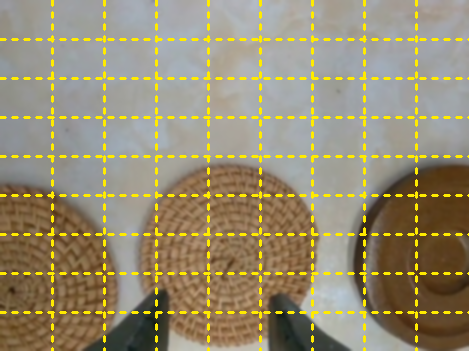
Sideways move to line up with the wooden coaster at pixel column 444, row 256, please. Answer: 132 mm right
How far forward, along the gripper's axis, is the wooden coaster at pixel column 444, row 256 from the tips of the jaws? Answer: 92 mm
